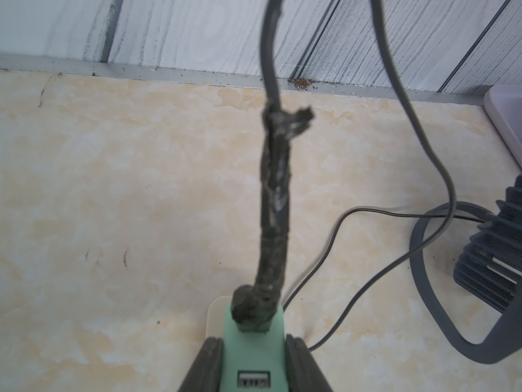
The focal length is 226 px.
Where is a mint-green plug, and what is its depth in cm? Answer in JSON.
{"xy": [251, 351], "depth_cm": 7.1}
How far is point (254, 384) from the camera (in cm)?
6.4
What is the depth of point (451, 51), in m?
0.286
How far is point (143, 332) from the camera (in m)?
0.160
